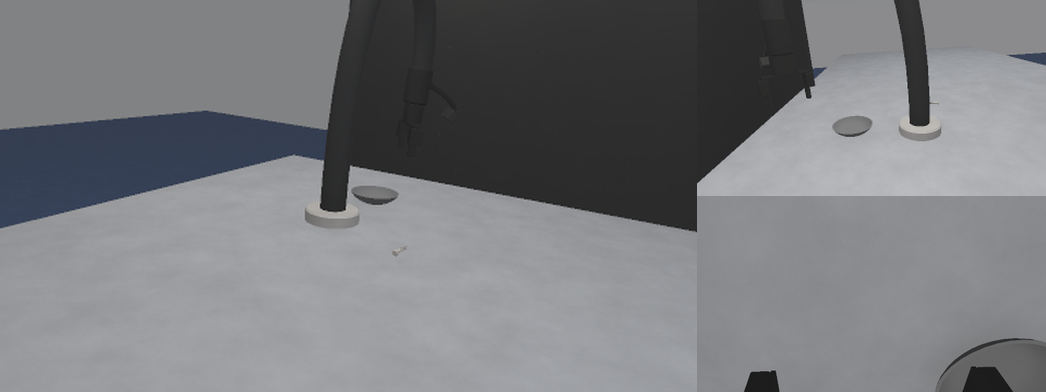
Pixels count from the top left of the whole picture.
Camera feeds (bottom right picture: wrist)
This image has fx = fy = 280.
lateral correction for the bowl:
Right.
TCP approach offset of the bowl:
77 mm.
